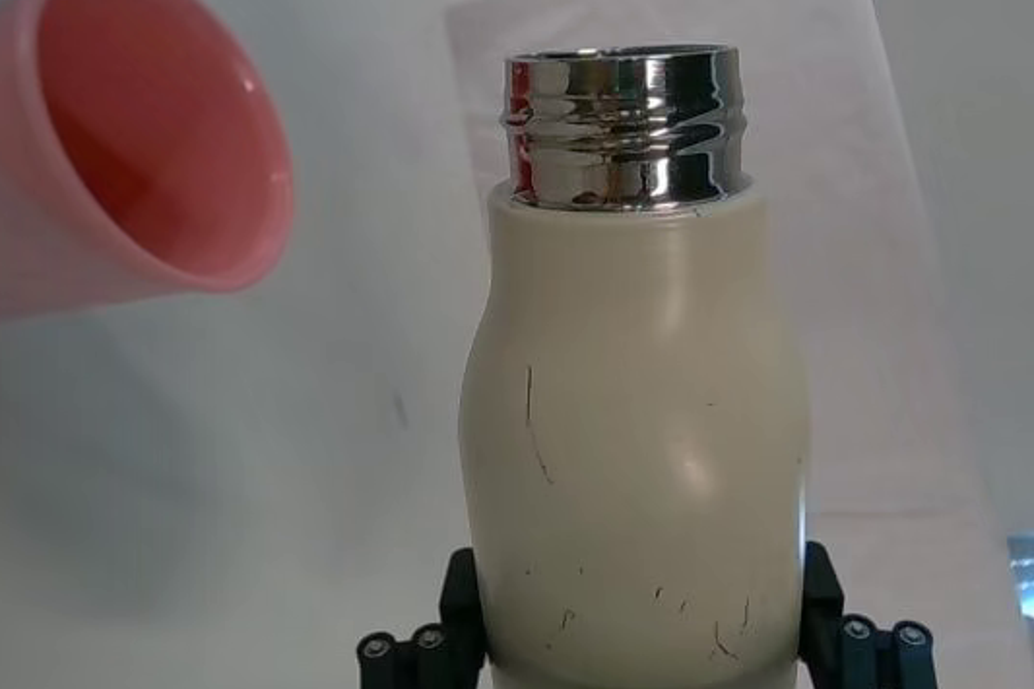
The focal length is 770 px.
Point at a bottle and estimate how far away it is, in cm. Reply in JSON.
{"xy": [635, 422], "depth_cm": 11.9}
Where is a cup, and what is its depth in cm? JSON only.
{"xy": [134, 154], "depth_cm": 18.3}
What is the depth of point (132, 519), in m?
0.215
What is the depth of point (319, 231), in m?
0.342
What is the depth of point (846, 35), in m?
0.561
